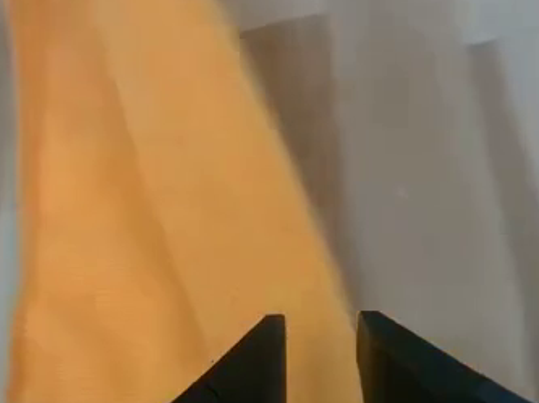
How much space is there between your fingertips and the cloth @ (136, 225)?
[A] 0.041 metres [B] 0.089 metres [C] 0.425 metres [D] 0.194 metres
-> B
